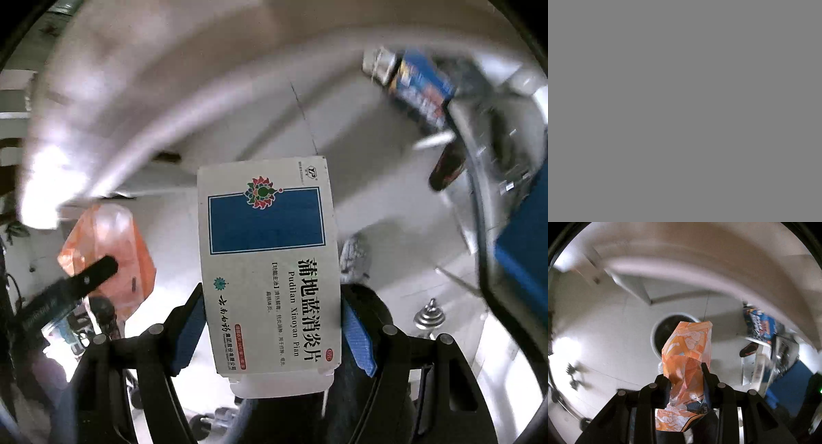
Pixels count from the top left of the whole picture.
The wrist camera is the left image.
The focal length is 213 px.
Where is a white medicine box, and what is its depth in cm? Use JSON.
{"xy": [268, 259], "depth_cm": 10.1}
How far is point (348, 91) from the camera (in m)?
0.626
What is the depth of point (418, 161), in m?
0.602
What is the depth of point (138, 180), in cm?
41.8
